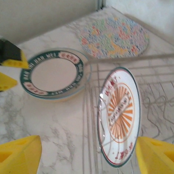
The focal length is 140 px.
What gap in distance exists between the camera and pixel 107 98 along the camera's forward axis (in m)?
0.331

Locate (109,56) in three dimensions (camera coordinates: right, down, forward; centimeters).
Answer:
(7.7, -10.3, 48.3)

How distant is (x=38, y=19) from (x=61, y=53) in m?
0.285

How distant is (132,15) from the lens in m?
0.600

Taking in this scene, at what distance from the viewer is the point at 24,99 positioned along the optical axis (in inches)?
16.60

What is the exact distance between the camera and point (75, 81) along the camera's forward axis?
38.9cm

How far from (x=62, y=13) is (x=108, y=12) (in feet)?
0.704

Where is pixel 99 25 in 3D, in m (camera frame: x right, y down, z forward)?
(0.053, -0.255, 0.589)

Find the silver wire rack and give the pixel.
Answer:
(153,57)

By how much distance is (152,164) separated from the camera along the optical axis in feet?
0.228

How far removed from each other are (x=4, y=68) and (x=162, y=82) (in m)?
0.523

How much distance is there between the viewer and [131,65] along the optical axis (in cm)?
46.6

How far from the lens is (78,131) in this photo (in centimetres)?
35.5

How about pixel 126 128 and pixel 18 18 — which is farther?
pixel 18 18

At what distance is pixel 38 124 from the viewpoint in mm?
373

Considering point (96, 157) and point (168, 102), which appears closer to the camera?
point (96, 157)

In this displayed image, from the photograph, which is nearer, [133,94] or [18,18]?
[133,94]

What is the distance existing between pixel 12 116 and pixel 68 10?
0.539 meters
